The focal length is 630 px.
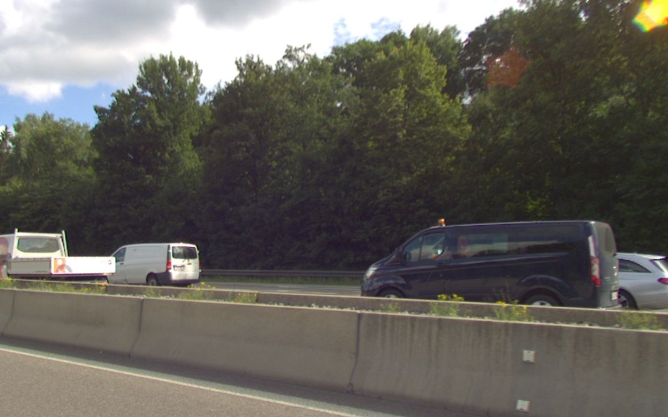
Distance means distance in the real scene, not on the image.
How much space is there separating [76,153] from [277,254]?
28.4 m

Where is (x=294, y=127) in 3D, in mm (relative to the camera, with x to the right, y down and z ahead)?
(-2771, -5297, 42607)

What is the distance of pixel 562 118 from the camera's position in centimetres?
3271

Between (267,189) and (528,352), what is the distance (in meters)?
40.9

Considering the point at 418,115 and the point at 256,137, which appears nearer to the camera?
the point at 418,115

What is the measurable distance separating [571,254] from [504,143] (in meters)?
24.5

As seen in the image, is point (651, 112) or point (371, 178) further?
point (371, 178)

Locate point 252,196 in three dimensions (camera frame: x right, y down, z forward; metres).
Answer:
(-6.07, -0.87, 46.21)

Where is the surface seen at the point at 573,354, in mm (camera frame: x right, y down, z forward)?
(1975, 1201, 5596)

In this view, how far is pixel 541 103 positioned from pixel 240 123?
2114 cm

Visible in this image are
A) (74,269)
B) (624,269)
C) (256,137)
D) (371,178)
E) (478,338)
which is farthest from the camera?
(256,137)

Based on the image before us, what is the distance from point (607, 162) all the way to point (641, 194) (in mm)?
3005

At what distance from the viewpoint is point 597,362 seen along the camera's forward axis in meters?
5.42

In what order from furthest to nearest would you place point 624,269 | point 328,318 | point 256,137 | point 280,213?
point 256,137, point 280,213, point 624,269, point 328,318

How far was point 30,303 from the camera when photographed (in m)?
10.1

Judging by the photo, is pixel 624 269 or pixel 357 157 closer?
pixel 624 269

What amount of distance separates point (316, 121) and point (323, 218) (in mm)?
6164

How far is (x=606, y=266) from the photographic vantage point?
11.4 m

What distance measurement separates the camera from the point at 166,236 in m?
48.0

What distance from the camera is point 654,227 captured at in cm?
3175

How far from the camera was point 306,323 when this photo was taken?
6973 mm

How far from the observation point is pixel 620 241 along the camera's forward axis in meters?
11.5

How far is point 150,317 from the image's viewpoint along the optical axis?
8.35 meters
